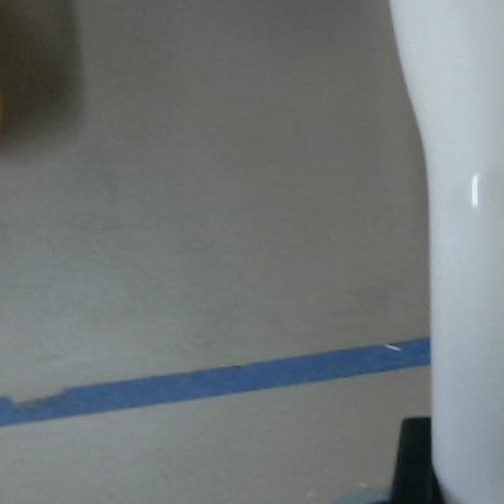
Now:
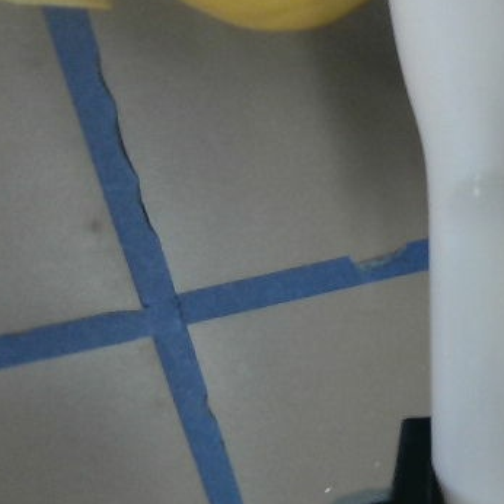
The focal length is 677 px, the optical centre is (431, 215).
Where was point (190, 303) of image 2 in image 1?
out of view
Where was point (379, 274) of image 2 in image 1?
[37, 412]
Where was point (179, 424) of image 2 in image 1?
out of view
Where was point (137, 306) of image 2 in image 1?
out of view
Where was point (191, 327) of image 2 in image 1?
out of view
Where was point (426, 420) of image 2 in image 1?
on the gripper
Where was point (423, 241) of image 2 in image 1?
[79, 385]
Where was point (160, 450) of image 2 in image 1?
out of view
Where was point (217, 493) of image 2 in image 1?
out of view
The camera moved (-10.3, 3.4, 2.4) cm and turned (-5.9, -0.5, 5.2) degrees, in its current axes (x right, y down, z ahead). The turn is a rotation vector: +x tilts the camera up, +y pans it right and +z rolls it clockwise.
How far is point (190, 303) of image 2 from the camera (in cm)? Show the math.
Match in image 1: out of view, so can't triangulate
Depth by eye ≈ 19.0 cm
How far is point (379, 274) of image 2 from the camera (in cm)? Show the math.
Match in image 1: (37, 412)
Lens distortion: small
Corrected for the turn = (37, 412) rotated by (5.9, 0.5, -5.2) degrees = (71, 371)
Shift in x = 71 - 379 = -308 px
Pixels from centre = 71 - 431 = -360 px
Depth = (focal length × move right - pixels from centre × move ahead) / shift = (677 × (-10.3) - (-360) × 2.4) / (-308) = (-6973.1 - (-864)) / (-308) = -6109.1 / (-308) = 19.8 cm
